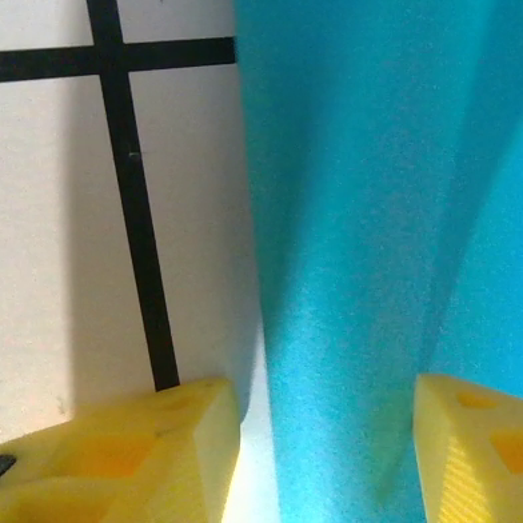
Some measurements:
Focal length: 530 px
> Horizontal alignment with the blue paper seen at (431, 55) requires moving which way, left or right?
right
